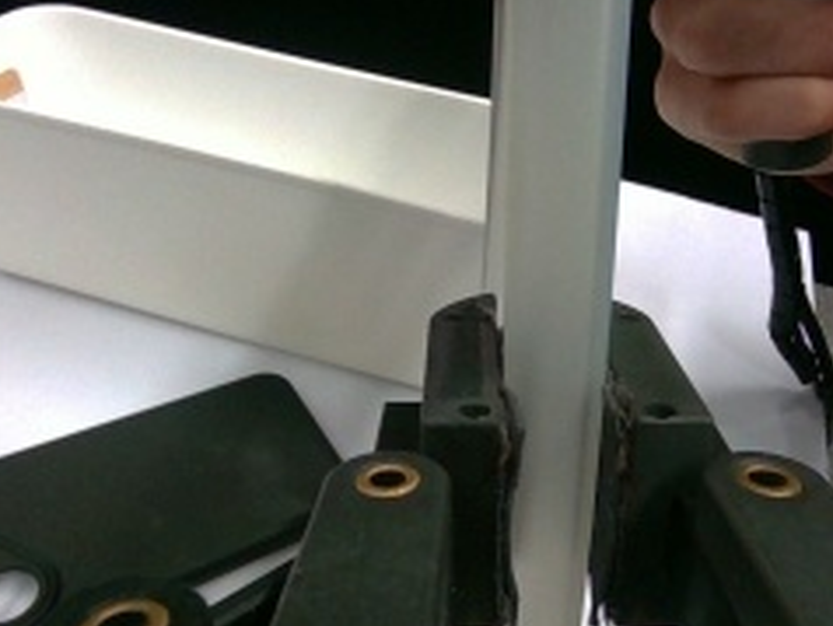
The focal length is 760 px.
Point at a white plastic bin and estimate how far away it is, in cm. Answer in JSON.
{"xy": [208, 180], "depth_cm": 27.9}
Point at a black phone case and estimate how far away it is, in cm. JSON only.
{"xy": [166, 494], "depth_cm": 26.1}
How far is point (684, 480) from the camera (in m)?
0.078
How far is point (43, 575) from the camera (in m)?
0.232
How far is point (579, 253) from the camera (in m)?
0.075
